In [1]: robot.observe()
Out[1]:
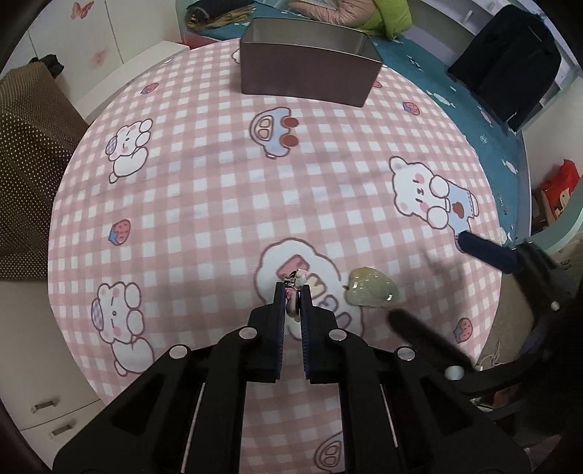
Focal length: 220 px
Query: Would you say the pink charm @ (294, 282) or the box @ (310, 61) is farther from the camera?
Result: the box
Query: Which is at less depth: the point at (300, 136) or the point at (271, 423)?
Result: the point at (271, 423)
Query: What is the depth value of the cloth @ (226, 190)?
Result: 17.2cm
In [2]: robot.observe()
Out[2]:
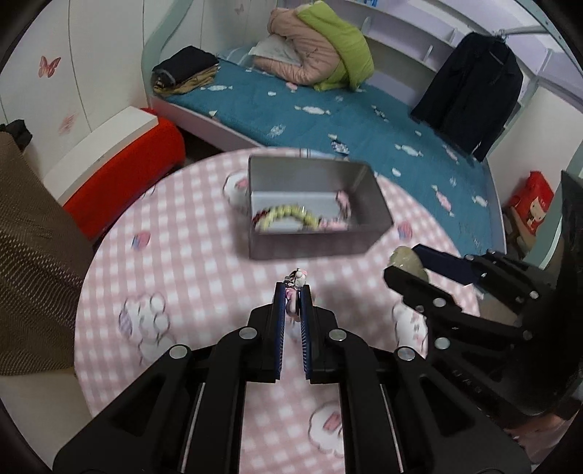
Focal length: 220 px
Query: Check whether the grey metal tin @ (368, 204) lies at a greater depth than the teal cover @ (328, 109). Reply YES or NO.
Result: NO
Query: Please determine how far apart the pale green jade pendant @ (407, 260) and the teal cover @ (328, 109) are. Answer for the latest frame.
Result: 102.7cm
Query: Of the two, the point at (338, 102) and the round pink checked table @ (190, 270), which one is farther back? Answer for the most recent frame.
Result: the point at (338, 102)
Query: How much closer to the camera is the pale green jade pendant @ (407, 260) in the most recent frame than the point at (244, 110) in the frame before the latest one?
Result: 4.8cm
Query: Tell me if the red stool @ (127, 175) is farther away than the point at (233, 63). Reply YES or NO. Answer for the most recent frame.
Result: NO
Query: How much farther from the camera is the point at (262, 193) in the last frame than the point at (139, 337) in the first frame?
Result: 14.7cm
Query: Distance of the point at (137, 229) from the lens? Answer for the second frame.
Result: 22.4cm
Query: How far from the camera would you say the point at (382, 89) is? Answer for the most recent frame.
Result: 131.0cm
